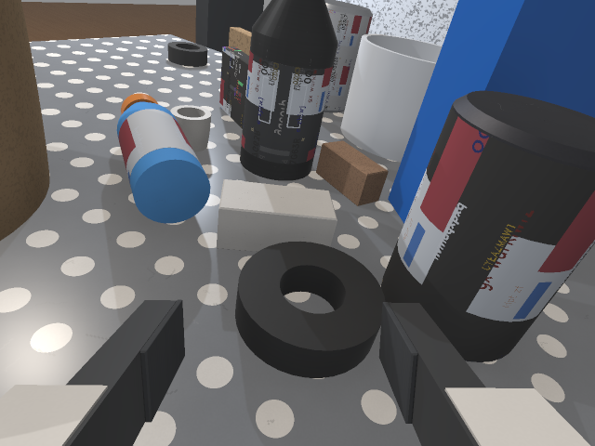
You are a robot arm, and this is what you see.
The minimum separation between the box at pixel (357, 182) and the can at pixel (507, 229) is 6.5 cm.
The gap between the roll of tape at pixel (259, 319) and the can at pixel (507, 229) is 0.8 cm.
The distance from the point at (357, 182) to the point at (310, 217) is 8.2 cm.
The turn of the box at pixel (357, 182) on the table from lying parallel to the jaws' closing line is 56 deg.
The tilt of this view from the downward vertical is 56 deg.
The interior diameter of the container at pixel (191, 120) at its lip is 2.2 cm.
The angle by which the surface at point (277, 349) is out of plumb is 0 deg.
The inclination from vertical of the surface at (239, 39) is 0 deg.
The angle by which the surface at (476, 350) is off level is 90 deg.
